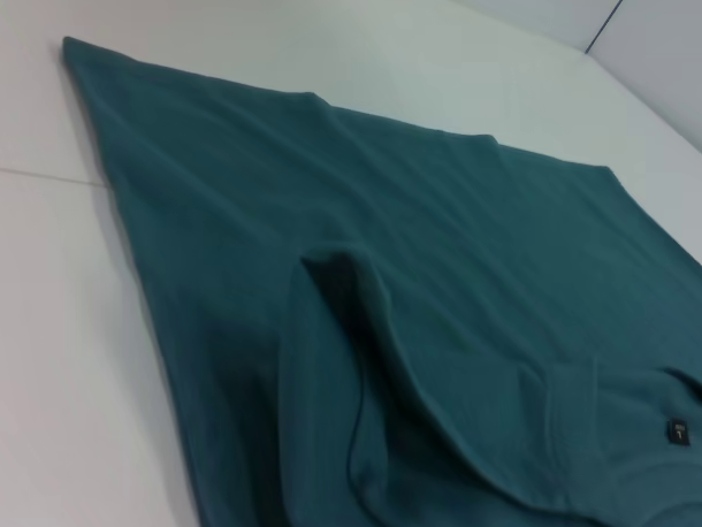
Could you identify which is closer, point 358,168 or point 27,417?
point 27,417

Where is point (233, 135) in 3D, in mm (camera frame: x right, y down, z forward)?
(-73, -80, 436)

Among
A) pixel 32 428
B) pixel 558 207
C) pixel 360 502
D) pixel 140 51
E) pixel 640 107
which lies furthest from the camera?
pixel 640 107

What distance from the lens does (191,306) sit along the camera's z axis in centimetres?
30.6

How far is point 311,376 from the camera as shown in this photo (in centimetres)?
25.5

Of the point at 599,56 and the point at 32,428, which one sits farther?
the point at 599,56

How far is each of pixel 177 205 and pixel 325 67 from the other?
0.287 m

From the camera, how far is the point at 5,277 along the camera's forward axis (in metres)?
0.275

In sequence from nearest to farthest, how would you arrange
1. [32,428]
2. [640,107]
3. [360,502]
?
[32,428]
[360,502]
[640,107]

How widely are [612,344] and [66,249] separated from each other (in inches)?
12.82

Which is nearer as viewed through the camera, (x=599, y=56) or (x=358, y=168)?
(x=358, y=168)

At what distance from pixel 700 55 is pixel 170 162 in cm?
89.5

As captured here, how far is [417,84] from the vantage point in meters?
0.670

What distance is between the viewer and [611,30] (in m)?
1.121

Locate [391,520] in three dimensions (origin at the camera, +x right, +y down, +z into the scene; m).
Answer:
(0.015, 0.096, 0.263)

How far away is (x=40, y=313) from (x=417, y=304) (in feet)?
0.635

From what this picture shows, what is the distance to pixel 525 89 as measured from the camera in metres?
0.828

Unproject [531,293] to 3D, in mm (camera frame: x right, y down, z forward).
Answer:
(115, 20, 449)

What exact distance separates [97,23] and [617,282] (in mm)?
408

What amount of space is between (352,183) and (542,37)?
75.3cm

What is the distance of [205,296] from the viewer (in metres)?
0.315

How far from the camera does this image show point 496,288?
435 mm

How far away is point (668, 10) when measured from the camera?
41.24 inches
